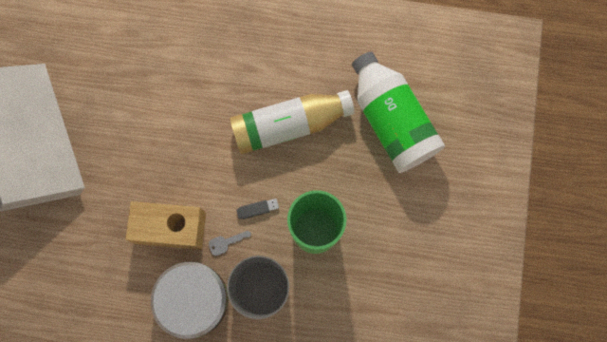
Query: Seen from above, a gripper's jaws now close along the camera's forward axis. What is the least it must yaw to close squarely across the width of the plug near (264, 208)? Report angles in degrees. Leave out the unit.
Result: 15
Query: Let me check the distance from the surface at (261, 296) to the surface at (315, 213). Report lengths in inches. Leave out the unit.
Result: 4.6
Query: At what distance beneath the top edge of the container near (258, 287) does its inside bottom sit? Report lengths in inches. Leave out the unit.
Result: 2.2
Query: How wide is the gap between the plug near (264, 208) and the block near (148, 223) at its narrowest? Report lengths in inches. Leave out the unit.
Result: 1.5
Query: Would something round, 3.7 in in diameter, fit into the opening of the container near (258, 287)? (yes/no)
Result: no
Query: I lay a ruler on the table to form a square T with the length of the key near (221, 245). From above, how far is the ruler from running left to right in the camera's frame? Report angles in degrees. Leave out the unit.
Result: 69
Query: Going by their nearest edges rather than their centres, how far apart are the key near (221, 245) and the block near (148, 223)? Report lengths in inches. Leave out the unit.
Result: 0.3
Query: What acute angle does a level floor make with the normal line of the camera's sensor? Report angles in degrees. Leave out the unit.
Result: 78
